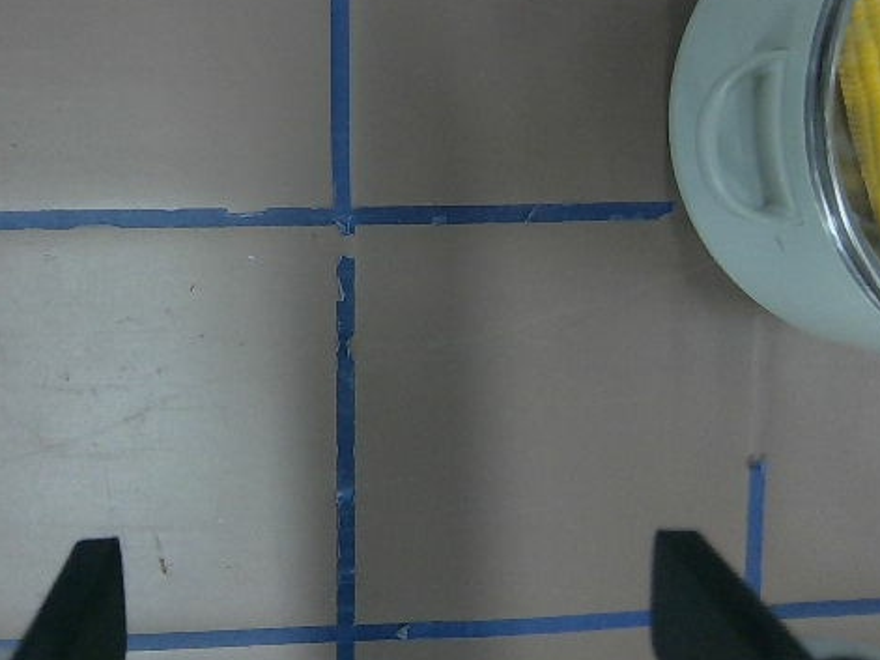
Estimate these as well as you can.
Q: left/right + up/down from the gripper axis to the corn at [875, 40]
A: 24.2 centimetres to the right and 12.3 centimetres up.
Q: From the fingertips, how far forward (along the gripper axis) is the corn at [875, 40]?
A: 25.1 centimetres.
